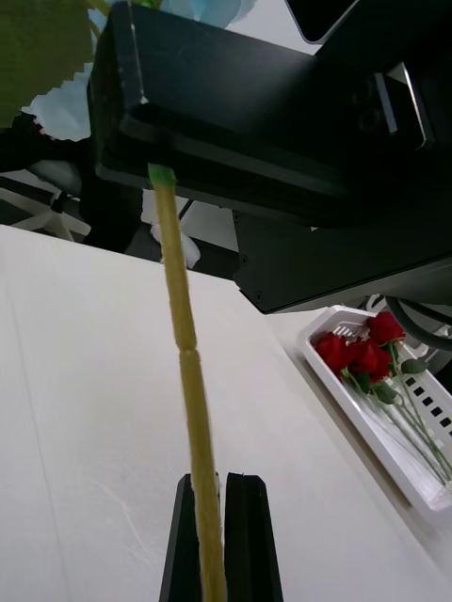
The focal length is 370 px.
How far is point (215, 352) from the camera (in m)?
0.555
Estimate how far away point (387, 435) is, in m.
0.684
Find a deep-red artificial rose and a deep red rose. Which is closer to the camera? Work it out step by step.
Deep-red artificial rose: pixel (334, 352), depth: about 67.2 cm
Deep red rose: pixel (385, 326), depth: about 76.5 cm
Compare the depths: 67.2 < 76.5
Closer to the camera: deep-red artificial rose
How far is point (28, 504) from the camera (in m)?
0.265
